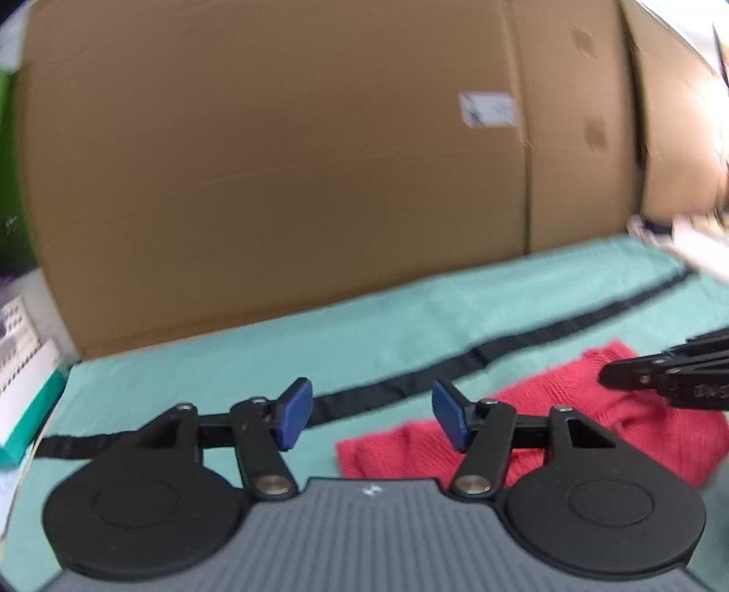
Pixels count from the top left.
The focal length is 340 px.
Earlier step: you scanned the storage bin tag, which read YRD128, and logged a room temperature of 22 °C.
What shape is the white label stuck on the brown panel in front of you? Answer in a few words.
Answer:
Roughly rectangular
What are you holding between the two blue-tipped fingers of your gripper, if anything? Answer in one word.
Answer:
Nothing
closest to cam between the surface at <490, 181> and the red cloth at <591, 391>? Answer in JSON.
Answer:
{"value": "red cloth at <591, 391>"}
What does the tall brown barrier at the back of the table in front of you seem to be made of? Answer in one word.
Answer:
Cardboard
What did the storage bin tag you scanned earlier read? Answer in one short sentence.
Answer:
The storage bin tag read YRD128.
